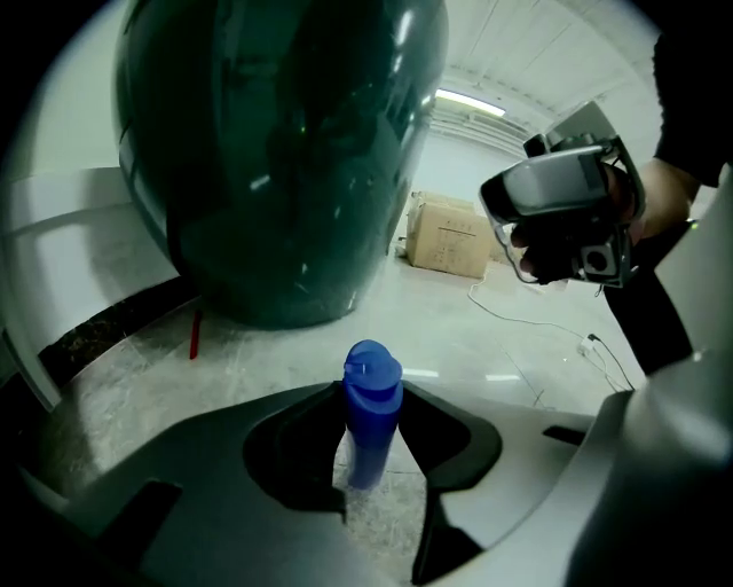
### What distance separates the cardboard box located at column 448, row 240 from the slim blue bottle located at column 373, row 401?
about 1.296m

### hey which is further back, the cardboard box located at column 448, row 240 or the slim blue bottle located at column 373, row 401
the cardboard box

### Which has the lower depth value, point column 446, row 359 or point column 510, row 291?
point column 446, row 359

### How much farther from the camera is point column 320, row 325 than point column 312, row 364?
about 0.128m

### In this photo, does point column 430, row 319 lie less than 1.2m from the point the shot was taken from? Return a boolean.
true

